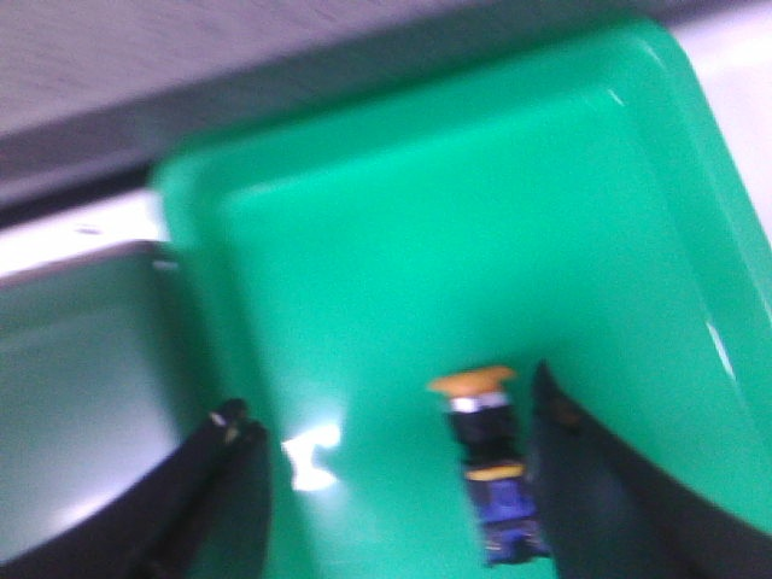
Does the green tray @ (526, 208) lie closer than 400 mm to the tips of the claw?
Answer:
yes
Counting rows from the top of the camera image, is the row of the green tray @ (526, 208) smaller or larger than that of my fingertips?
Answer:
smaller
